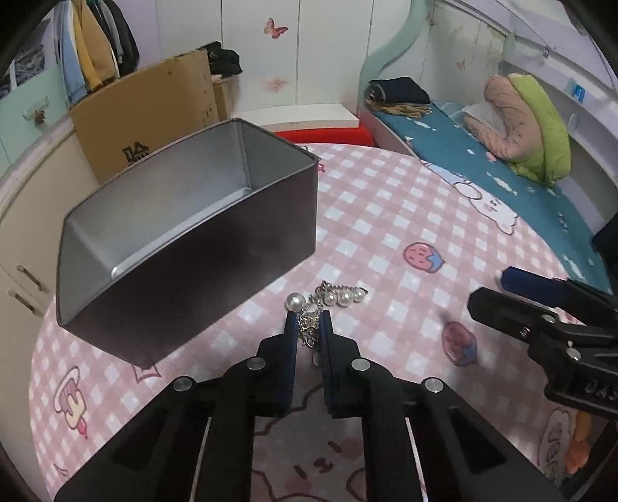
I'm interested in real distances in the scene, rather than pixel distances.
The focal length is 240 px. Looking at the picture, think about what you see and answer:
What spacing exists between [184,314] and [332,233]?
112 mm

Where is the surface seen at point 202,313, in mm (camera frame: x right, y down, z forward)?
(-56, 28, 113)

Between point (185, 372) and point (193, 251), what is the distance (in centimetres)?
7.5

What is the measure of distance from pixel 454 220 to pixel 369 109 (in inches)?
50.24

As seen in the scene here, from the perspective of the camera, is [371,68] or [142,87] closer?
[142,87]

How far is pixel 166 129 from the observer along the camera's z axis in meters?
0.540

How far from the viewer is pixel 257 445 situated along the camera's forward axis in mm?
90

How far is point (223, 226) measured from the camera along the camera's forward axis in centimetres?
8.9

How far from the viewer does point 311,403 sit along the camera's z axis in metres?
0.104

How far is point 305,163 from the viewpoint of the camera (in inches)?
4.52

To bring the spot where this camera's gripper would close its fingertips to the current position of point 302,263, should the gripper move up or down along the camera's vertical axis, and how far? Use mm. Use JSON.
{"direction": "up", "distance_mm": 32}

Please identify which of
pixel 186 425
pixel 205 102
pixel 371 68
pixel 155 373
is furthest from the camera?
pixel 371 68

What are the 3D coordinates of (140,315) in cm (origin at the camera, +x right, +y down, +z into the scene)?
(-7.2, 2.4, 8.0)

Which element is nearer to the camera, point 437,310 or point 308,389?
point 308,389

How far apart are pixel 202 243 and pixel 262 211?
0.029 m

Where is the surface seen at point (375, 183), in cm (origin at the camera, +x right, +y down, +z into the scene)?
(5.9, -6.9, 20.6)

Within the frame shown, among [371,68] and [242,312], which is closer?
[242,312]

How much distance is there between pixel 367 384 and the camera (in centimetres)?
6.8

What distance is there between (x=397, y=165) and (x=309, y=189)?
16.3 cm

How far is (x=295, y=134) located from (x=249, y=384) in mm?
1141

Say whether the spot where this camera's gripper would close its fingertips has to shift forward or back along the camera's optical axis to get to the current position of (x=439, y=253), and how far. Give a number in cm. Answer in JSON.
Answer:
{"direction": "forward", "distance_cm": 3.0}

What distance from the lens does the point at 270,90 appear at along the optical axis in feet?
3.604

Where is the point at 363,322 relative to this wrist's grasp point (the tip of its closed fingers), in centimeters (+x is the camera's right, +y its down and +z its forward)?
(3.0, 0.1, 0.1)

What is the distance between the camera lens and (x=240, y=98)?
43.22 inches

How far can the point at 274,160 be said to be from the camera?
0.139m

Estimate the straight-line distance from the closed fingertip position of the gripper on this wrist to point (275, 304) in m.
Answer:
0.023

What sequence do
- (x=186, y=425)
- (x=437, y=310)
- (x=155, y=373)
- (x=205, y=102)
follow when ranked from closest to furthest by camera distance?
1. (x=186, y=425)
2. (x=155, y=373)
3. (x=437, y=310)
4. (x=205, y=102)
